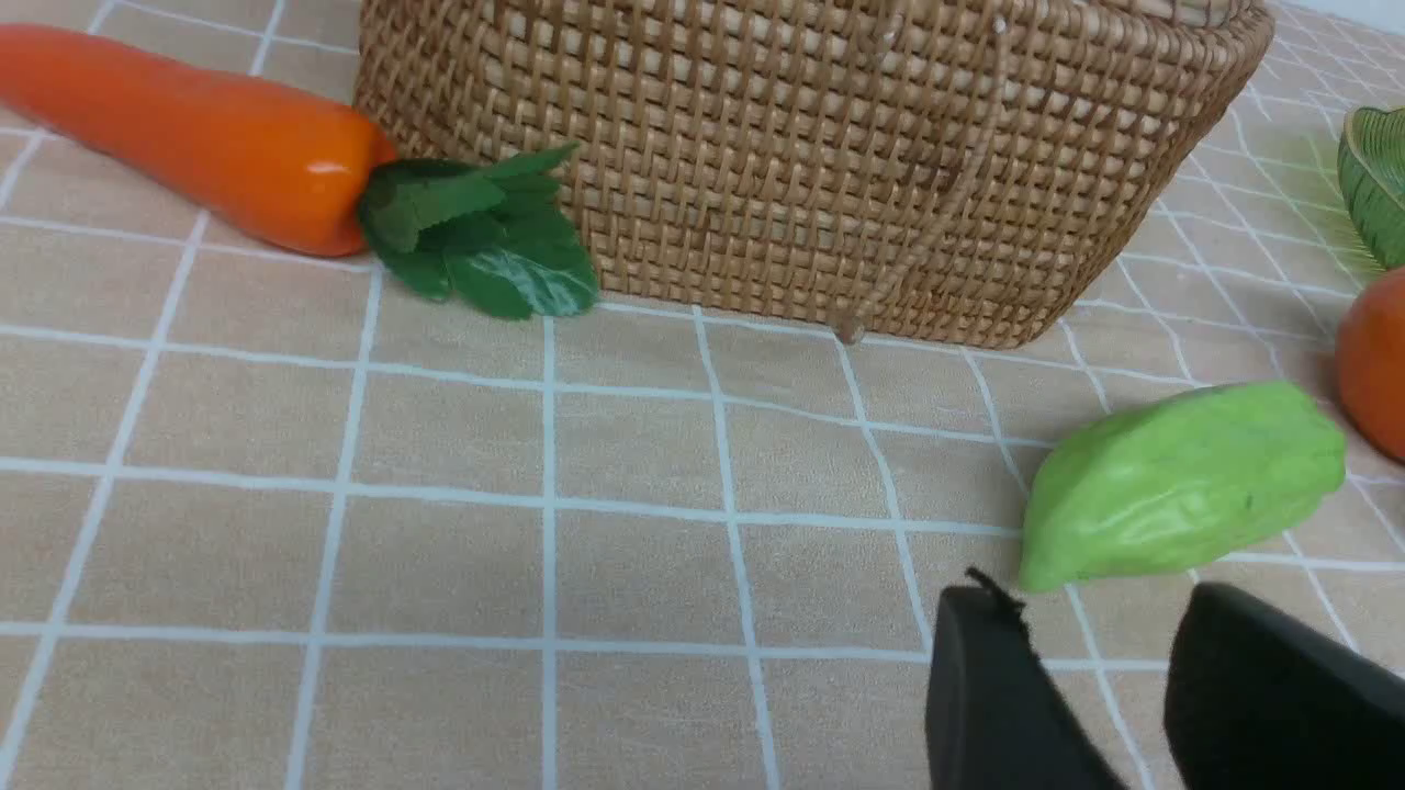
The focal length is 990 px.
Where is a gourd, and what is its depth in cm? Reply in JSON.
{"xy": [1184, 483], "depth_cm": 26.8}
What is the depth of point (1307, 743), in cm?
8.9
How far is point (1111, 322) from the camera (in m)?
0.385
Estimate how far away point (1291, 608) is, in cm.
30.0
